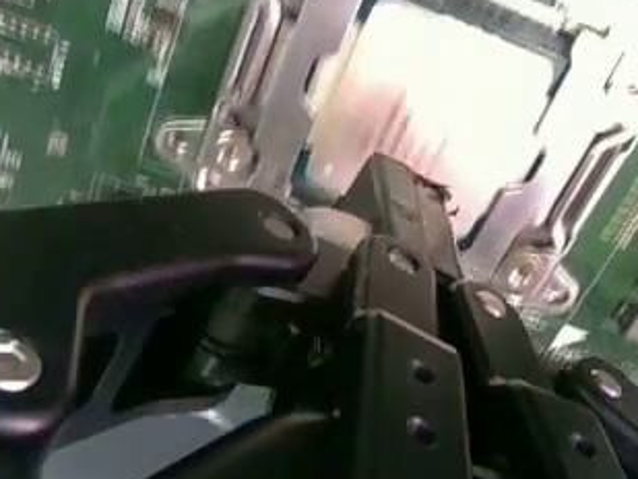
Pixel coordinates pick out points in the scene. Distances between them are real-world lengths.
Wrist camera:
* **spatial distance pixel 145,133 to pixel 391,389:** 5 in
* **farther from lens, pixel 40,21 or pixel 188,263:** pixel 40,21
* **farther one between pixel 290,294 and pixel 145,133:** pixel 145,133
* **pixel 500,378 or pixel 271,151 farther away:** pixel 271,151
* **estimated 3D distance, pixel 40,21 to pixel 290,294:** 4 in
